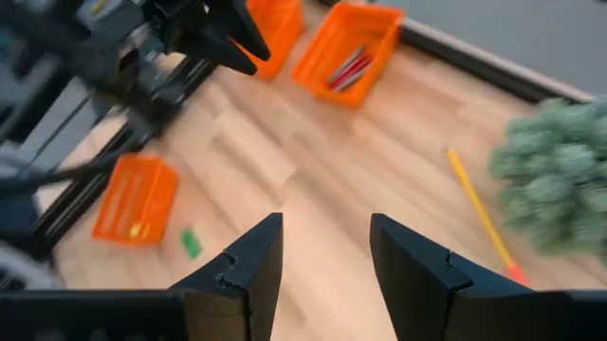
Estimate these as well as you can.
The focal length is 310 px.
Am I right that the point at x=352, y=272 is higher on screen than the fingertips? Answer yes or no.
No
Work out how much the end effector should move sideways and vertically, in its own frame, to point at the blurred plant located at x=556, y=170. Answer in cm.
Right 18.8cm, then down 2.7cm
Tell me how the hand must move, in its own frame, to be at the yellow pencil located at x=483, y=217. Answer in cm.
Right 19.8cm, then down 11.6cm, then forward 21.5cm
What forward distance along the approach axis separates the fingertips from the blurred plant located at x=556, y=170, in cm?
12.7cm
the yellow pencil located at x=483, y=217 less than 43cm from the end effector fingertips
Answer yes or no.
Yes
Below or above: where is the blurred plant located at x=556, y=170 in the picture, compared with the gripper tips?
Above
